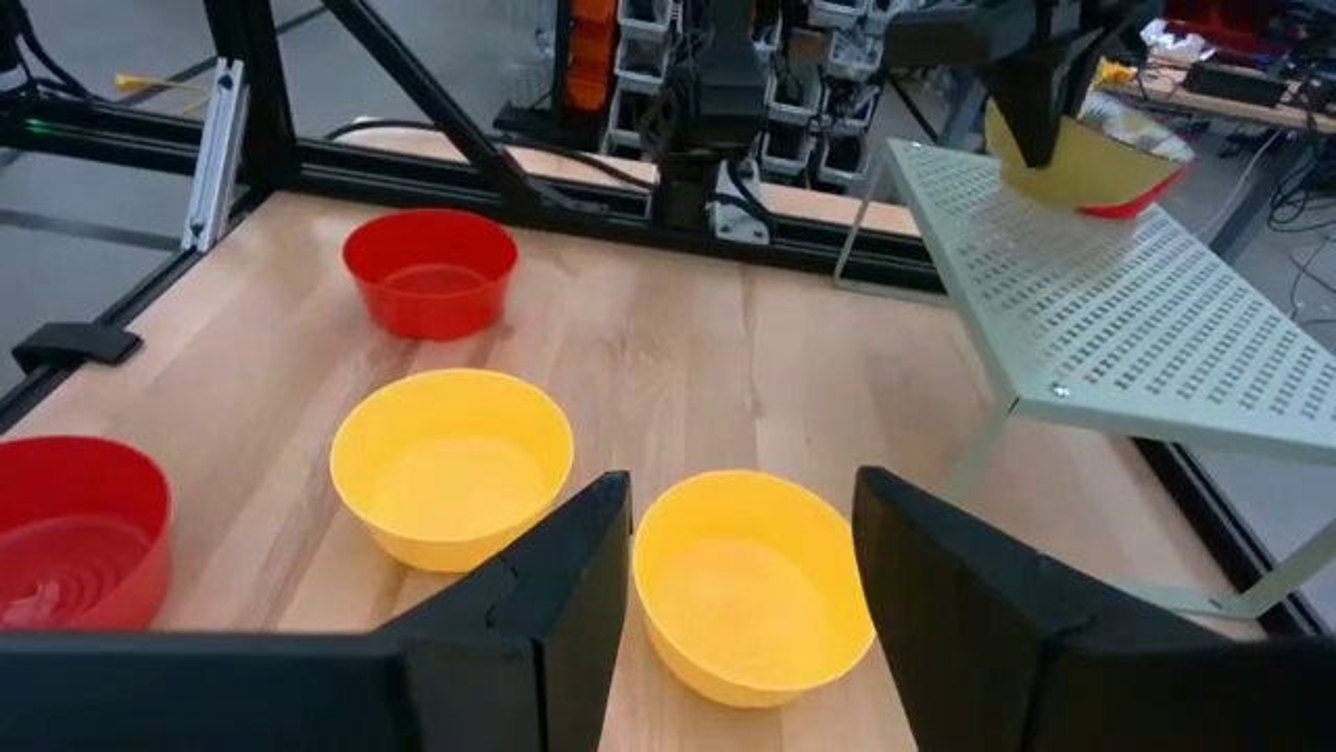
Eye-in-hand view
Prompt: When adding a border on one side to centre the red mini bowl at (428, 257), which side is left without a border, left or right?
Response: Right

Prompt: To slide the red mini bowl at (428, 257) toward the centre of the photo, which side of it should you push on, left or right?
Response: Left

